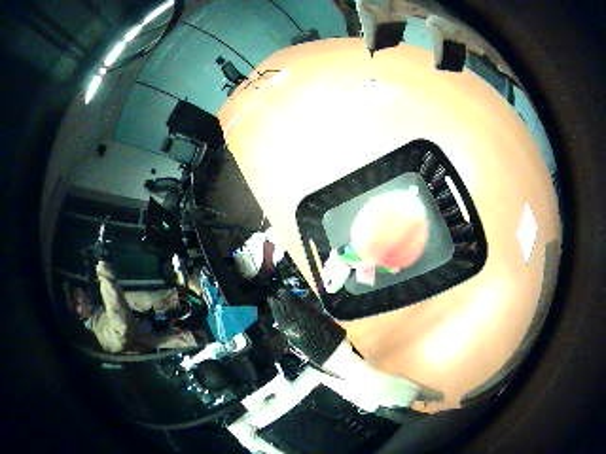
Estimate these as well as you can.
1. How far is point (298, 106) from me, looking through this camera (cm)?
59.5 centimetres from the camera.
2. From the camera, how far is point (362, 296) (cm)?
The depth is 33.3 centimetres.
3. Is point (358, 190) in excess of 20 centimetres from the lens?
Yes
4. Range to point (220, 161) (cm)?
Maybe 274.4 centimetres.
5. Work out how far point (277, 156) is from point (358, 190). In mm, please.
Approximately 417 millimetres.
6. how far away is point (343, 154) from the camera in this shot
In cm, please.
Approximately 44.1 centimetres.
